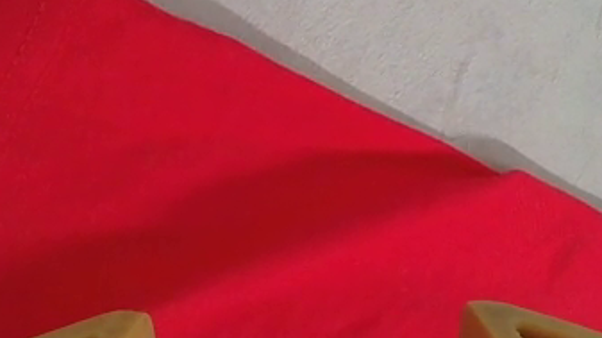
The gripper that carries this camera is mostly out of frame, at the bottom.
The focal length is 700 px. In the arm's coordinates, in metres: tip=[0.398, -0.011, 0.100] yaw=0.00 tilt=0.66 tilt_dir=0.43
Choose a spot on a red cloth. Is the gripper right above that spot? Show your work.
Red cloth: at (90, 156)
Spot straight below the gripper: (103, 179)
Gap right in the picture ≈ -0.003 m
Gap up in the picture ≈ 0.005 m
Picture right, in the arm's axes = (cos(yaw), sin(yaw)) = (cos(0.00), sin(0.00)) = (1.000, 0.000)
Picture up, in the arm's axes = (-sin(yaw), cos(yaw)) = (0.000, 1.000)
Move = gap right × picture right + gap up × picture up = -0.003 × (1.000, 0.000) + 0.005 × (0.000, 1.000) = (-0.003, 0.005) m
Target = tip + move = (0.398, -0.011) + (-0.003, 0.005) = (0.395, -0.006) m
Length of the move = √((-0.003)² + 0.005²) = 0.006 m
Lined up (within 0.02 m)? 0.006 < 0.02, so yes
